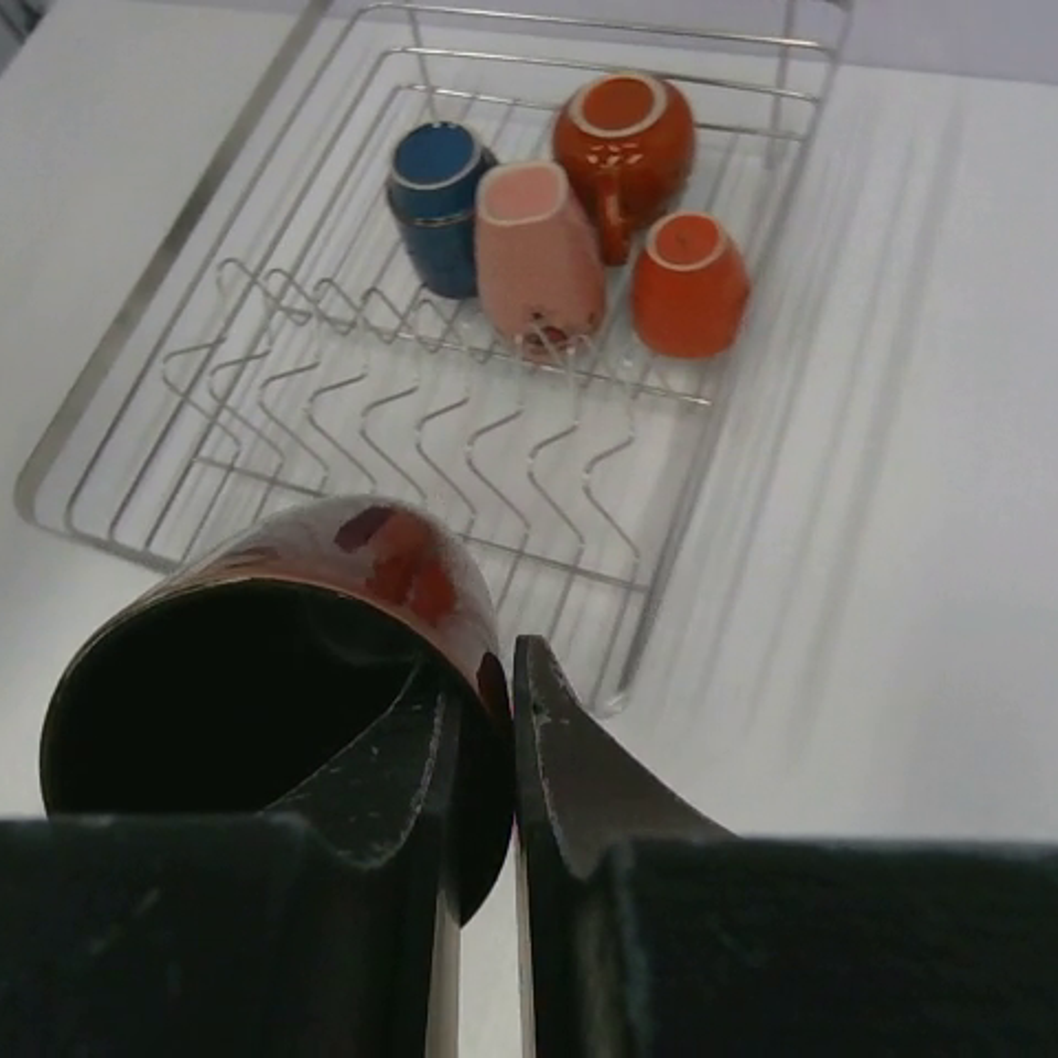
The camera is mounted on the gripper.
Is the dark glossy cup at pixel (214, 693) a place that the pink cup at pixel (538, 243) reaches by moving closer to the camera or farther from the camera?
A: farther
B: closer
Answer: B
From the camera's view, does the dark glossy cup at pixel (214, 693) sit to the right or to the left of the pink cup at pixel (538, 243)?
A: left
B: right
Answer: A
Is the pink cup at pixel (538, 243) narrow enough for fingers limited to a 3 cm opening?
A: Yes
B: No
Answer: B
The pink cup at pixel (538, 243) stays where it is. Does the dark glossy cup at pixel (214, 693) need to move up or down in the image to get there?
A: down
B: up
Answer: B
